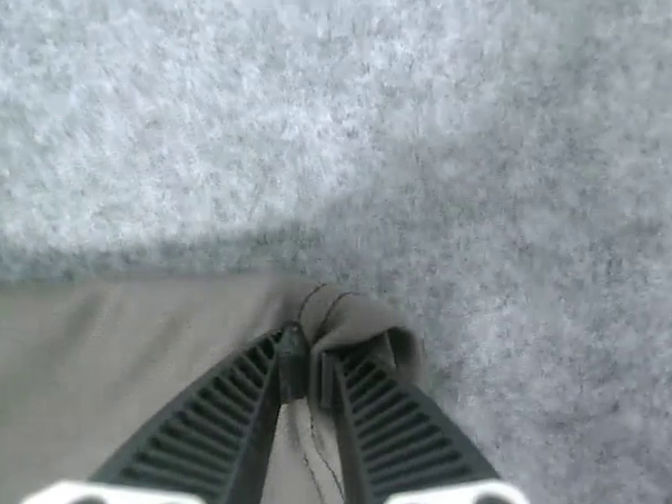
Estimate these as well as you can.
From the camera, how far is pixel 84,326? ~15.1 cm
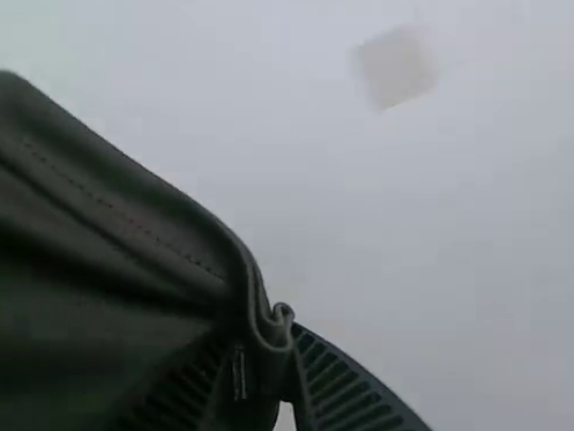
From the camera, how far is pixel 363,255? ~50.1 cm
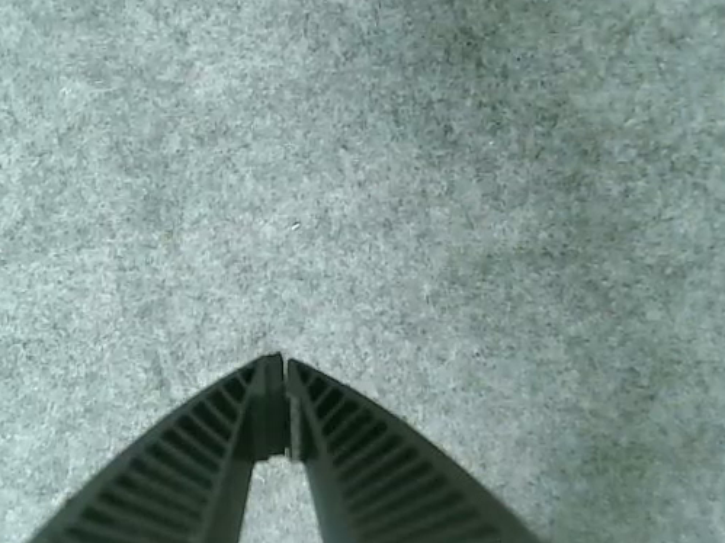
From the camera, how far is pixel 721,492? ~26.0 cm
